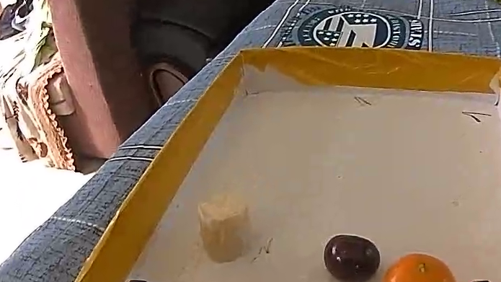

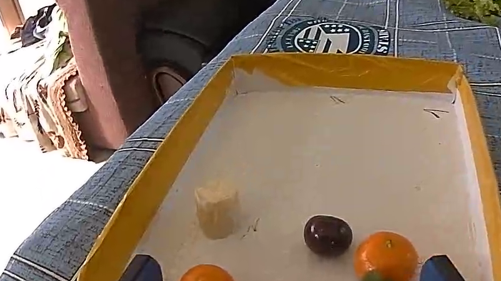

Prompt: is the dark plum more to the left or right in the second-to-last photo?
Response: Right

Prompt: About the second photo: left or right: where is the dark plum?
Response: Right

